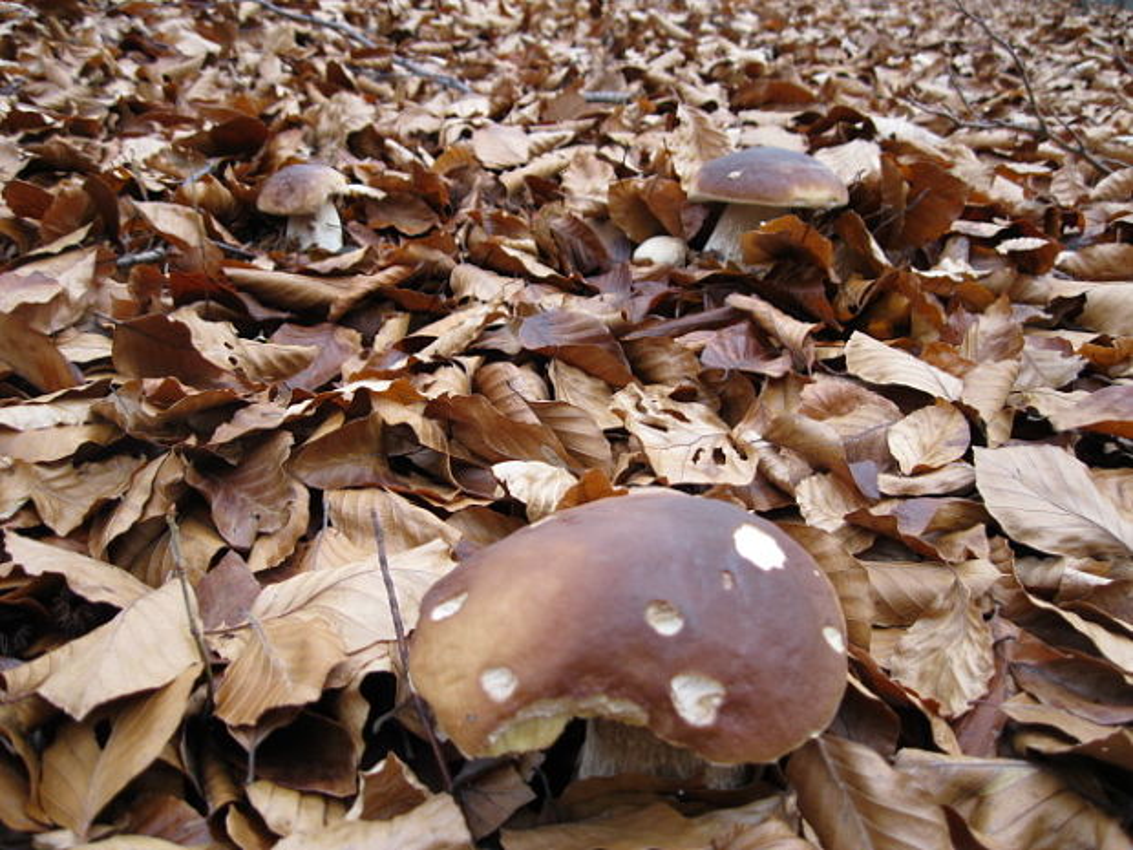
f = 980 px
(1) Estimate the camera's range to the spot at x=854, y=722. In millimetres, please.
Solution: Depth: 353 millimetres.
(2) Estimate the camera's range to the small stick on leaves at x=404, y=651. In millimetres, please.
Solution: Depth: 338 millimetres.
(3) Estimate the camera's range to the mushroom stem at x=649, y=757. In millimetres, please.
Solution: Depth: 340 millimetres.
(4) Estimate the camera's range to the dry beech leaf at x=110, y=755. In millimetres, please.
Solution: Depth: 324 millimetres.
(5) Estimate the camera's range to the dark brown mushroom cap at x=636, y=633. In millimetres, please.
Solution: Depth: 286 millimetres.
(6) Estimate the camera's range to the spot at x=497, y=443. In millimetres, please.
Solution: Depth: 470 millimetres.
